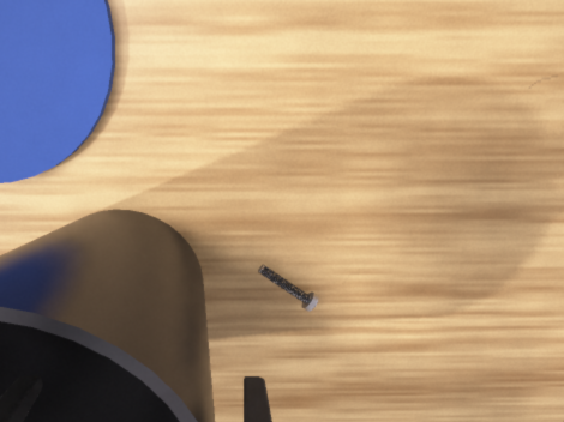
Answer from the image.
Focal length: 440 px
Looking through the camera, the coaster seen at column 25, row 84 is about 14.7 centimetres away.
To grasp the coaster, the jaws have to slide left.
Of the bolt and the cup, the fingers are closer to the cup.
